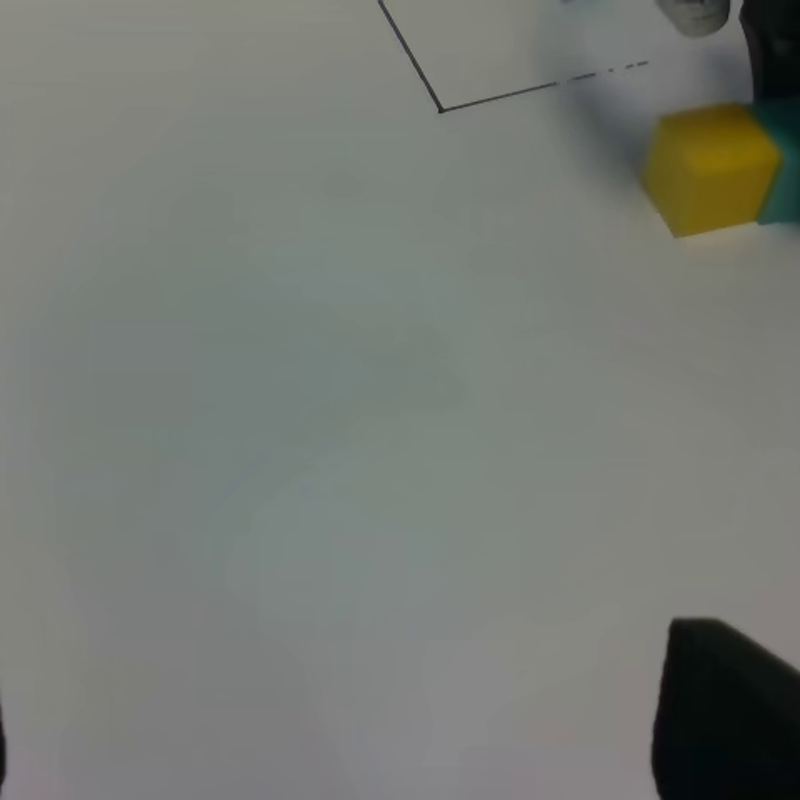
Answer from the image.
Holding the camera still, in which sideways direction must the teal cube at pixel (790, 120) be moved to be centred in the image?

Left

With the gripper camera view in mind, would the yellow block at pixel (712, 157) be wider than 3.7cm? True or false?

True

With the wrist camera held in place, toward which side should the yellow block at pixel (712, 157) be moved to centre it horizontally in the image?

Left

